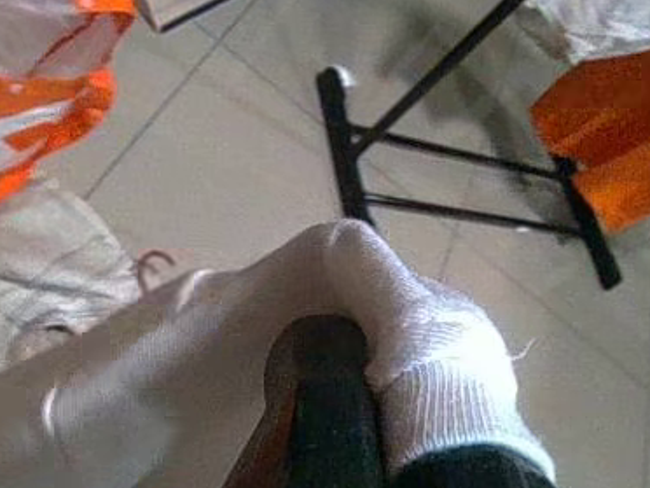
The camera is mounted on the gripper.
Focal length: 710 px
Out of point (28, 256) and point (332, 98), closest to the camera is point (28, 256).
The estimated depth of point (603, 18) from the camera is 107.6 cm.
Along the camera's viewing axis, point (65, 7) is 70.3 cm out.
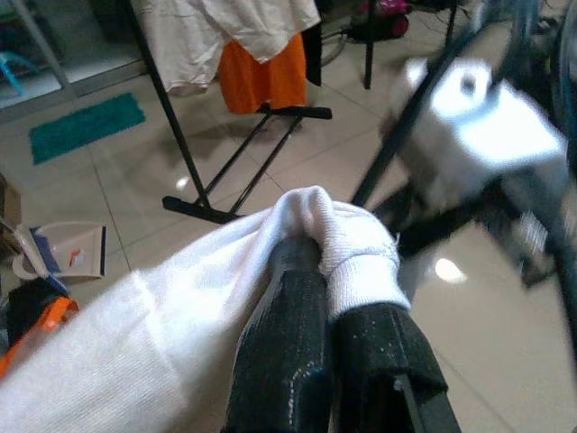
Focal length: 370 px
Out of point (473, 393) and point (337, 292), closest to the camera is point (337, 292).
The estimated depth of point (22, 271) from the camera is 104.8 cm.
Along the camera's viewing axis, point (175, 83) is 103.3 cm out.
